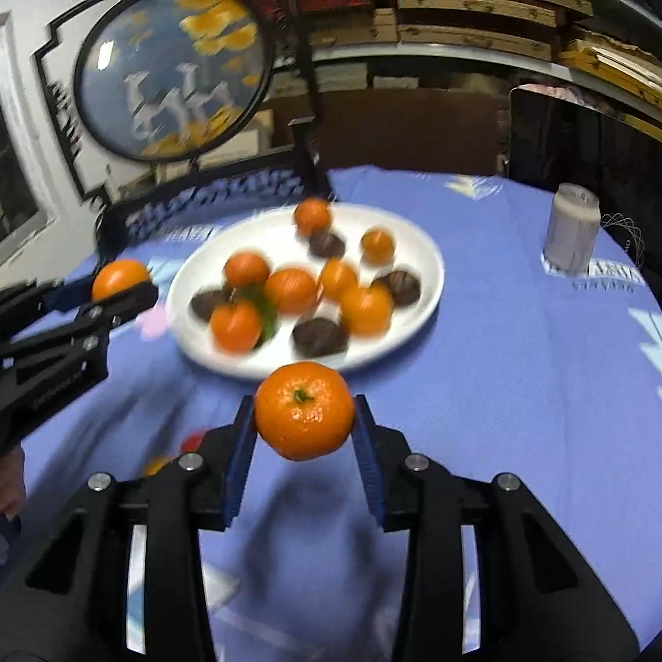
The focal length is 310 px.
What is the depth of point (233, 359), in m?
0.241
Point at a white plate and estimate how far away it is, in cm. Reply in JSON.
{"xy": [270, 233], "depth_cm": 36.9}
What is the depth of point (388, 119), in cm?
87.5
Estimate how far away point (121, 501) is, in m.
0.061
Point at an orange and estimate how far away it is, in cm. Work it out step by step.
Position in the image: (303, 403)
Edge pixels: (289, 365), (318, 456)
Apparent size = √((318 − 289)² + (456 − 365)²) = 96 px
Real size ≈ 3.5 cm
Distance = focal length × real size / apparent size = 310 × 3.5 / 96 = 11.3 cm
